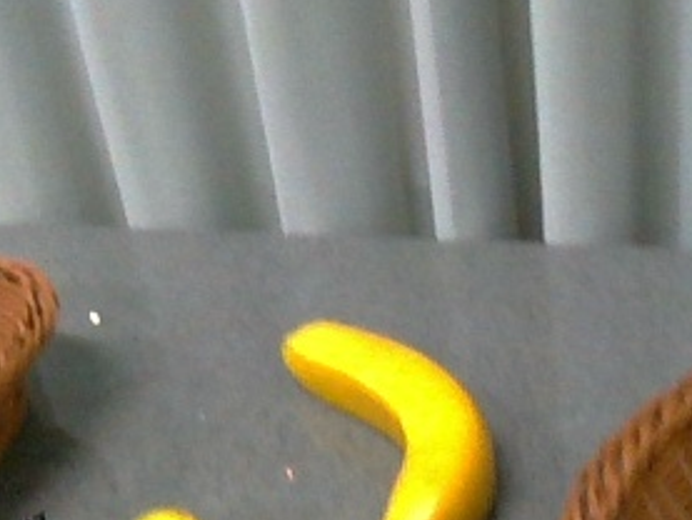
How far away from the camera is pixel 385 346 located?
0.477m

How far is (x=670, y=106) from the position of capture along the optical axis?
612mm

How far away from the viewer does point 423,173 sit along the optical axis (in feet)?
2.326

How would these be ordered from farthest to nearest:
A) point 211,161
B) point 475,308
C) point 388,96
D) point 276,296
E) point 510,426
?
point 211,161
point 388,96
point 276,296
point 475,308
point 510,426

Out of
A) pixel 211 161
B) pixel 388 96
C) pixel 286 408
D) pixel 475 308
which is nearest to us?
pixel 286 408

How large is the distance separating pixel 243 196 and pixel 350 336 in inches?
11.28

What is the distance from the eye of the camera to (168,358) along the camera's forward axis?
574 millimetres

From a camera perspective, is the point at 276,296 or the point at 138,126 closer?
the point at 276,296

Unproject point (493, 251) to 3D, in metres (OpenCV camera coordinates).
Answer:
(0.095, -0.005, 0.644)

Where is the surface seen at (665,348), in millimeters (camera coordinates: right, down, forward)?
(163, 45, 505)

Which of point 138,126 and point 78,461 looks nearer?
point 78,461

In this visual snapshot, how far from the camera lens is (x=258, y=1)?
0.651m

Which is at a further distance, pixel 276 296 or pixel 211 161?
pixel 211 161

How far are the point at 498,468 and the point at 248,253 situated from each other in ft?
1.028

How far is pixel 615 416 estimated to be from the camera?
0.457m

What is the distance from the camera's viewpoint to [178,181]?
75.3 centimetres

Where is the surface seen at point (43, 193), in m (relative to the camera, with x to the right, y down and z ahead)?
(-0.238, -0.052, 0.786)

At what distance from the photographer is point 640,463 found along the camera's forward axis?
0.323m

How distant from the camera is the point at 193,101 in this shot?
72.4 cm

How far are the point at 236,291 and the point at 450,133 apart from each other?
0.563 feet

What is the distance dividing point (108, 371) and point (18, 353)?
113 mm

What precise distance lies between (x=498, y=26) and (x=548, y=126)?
0.070 meters

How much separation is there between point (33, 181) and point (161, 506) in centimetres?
41.0
